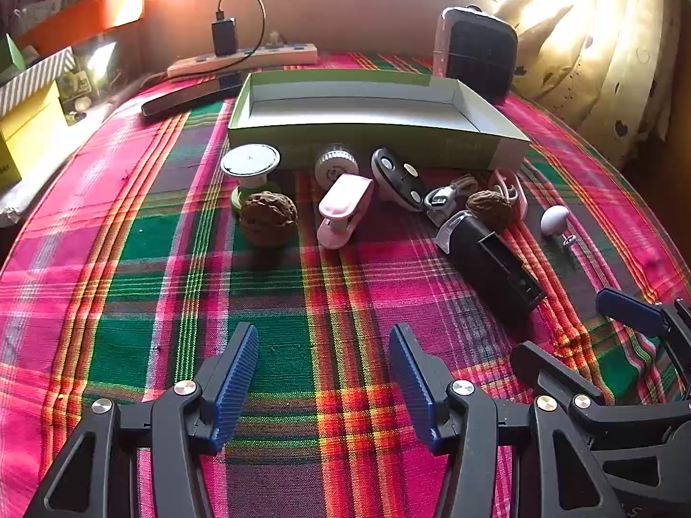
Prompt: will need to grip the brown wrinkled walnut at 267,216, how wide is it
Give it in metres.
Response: 0.029 meters wide.

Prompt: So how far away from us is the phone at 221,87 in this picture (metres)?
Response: Approximately 0.308 meters.

